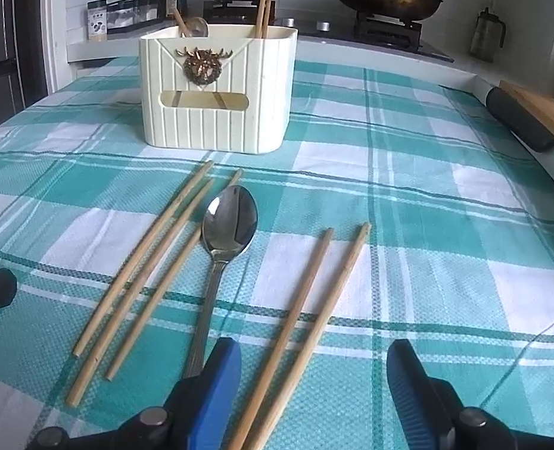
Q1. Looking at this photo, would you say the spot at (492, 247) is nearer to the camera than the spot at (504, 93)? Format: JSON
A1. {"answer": true}

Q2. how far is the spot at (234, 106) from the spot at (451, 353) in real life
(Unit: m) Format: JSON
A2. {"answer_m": 0.300}

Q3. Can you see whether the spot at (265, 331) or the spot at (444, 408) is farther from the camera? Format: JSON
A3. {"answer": "spot at (265, 331)"}

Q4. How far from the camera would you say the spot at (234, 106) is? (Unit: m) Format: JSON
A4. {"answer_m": 0.362}

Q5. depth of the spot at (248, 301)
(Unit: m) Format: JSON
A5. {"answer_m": 0.227}

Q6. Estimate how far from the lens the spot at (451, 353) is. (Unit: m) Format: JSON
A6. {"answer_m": 0.197}

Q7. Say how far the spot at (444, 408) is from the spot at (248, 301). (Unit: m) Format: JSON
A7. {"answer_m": 0.164}

